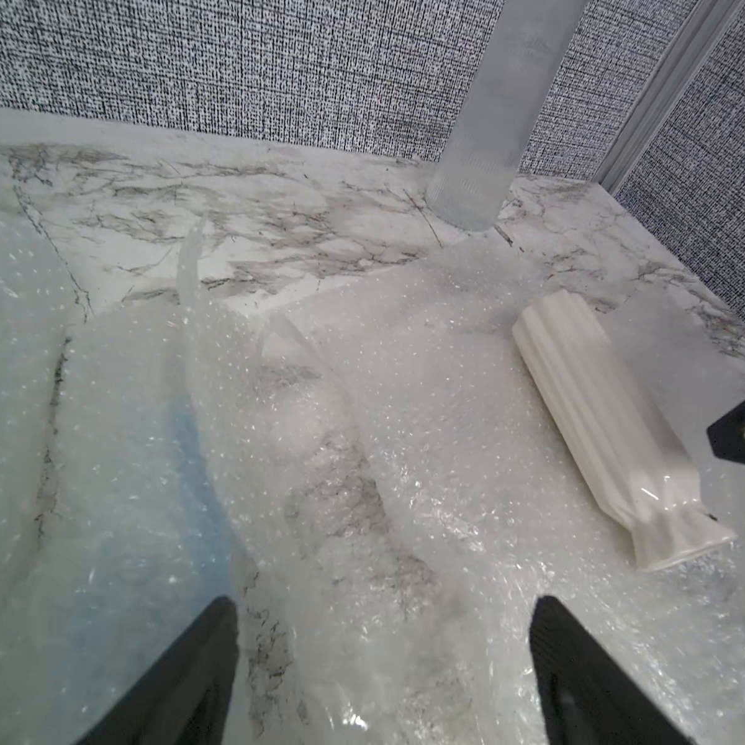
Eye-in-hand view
Left or right: where is the vase seen at (607, 413) relative to the jaws? Return JSON.
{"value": "right"}
Is the vase seen at (607, 413) still farther away than 30 cm along the line the tool tip is pointing? Return JSON.
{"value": false}
